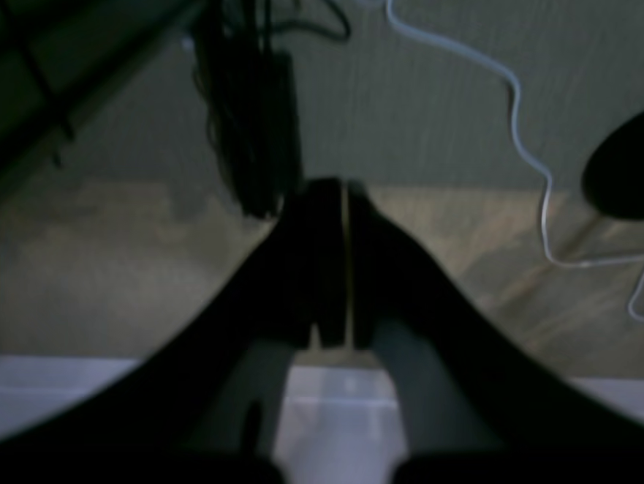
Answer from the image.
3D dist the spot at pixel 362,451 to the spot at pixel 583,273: 584 millimetres.
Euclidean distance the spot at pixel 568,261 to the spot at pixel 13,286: 1064 millimetres.
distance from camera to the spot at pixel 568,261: 730 millimetres.
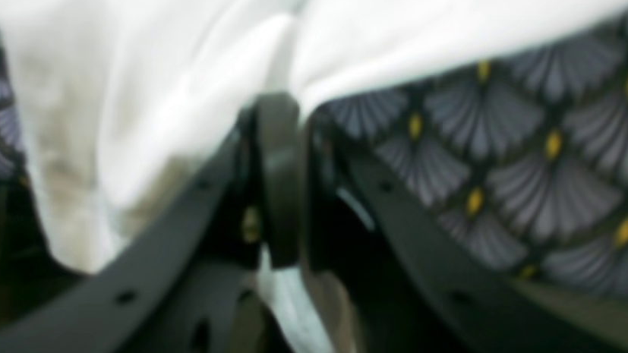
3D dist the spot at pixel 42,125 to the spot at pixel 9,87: 66 millimetres.
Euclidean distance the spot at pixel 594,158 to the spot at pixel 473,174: 32 millimetres.
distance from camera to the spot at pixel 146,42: 127 millimetres.
